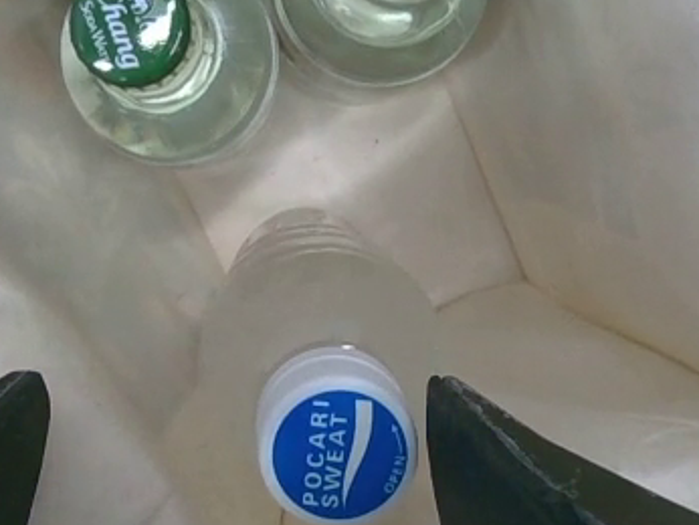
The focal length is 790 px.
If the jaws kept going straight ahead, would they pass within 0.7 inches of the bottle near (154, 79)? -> no
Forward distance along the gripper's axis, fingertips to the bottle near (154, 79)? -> 2.6 inches
